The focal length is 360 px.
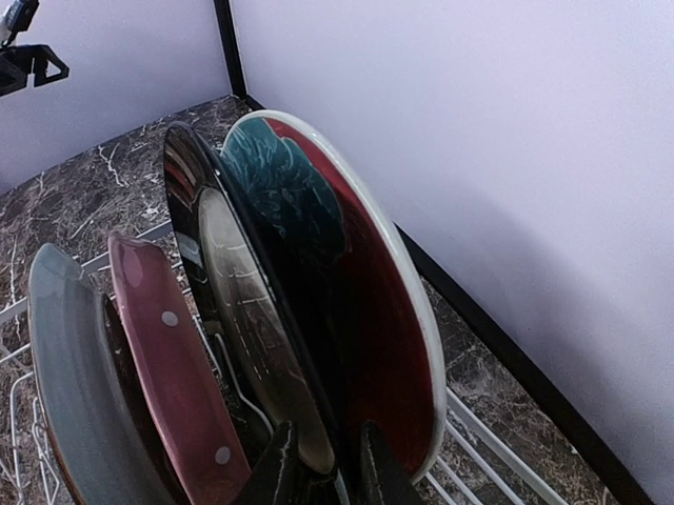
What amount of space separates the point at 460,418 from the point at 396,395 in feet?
0.568

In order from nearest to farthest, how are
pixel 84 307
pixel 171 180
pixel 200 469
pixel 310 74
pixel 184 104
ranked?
pixel 200 469
pixel 84 307
pixel 171 180
pixel 310 74
pixel 184 104

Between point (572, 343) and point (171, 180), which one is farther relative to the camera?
point (572, 343)

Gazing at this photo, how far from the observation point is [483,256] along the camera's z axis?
1.002ft

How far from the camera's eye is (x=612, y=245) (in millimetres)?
179

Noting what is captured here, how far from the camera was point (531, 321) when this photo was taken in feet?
0.894

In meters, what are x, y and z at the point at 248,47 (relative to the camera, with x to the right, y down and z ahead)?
(-0.173, -0.449, 0.687)

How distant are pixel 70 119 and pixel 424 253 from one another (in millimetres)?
825

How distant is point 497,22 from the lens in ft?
0.622

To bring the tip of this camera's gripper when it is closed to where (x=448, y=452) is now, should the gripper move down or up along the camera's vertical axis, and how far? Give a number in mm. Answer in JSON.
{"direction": "down", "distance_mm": 96}

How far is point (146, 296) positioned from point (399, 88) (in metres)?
0.298

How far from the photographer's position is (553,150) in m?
0.199

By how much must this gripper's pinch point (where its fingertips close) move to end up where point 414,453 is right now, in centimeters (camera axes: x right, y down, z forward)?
(3.1, 1.9, 1.9)

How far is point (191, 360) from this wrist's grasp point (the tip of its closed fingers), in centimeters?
5.2

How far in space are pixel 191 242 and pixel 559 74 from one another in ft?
0.798

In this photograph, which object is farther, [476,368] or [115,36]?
[115,36]

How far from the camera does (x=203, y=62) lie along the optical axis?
0.760m

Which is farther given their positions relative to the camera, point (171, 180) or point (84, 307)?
point (171, 180)

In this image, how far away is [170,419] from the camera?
95mm

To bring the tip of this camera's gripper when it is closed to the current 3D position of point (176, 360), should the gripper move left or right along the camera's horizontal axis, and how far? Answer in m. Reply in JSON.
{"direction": "left", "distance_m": 0.050}

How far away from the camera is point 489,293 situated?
1.030ft

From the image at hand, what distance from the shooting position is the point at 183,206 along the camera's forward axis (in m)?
0.189

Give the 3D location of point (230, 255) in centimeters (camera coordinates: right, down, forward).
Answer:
(-4.8, 0.1, 17.4)

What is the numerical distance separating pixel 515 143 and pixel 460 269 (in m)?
0.152

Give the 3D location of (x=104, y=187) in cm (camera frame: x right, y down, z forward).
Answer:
(-39.2, -11.6, 54.7)

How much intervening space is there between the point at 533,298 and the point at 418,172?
16.6 cm

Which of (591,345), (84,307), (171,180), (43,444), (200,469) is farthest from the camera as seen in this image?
(43,444)
